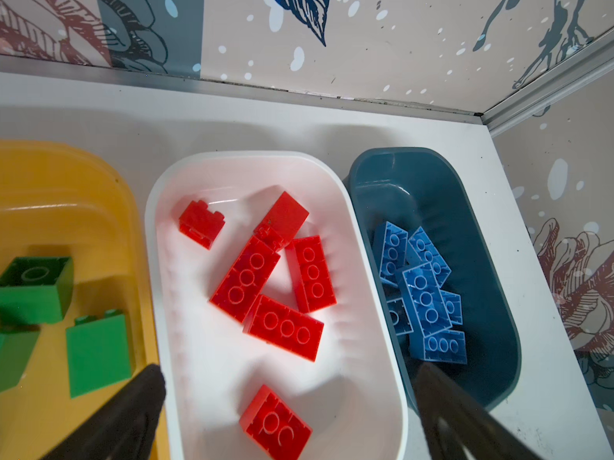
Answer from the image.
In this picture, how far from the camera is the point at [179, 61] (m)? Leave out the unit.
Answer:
0.275
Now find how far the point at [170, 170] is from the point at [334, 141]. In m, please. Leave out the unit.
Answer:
0.221
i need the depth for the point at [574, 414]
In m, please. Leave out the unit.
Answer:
0.407
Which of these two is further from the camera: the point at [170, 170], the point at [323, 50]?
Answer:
point at [323, 50]
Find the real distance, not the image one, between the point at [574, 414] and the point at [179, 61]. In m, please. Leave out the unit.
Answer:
0.678
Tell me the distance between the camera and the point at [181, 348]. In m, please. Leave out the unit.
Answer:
0.200
